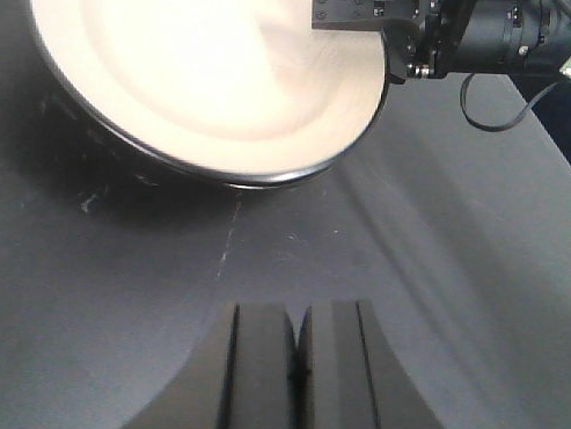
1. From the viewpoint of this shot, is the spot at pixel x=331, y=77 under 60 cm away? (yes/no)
Yes.
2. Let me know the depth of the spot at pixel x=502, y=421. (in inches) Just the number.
16.0
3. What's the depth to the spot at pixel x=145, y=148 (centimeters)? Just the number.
29.8
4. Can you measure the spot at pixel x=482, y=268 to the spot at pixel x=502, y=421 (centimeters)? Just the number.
12.2
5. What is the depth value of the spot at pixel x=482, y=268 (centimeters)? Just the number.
47.4
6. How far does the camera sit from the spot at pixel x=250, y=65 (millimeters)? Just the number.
390
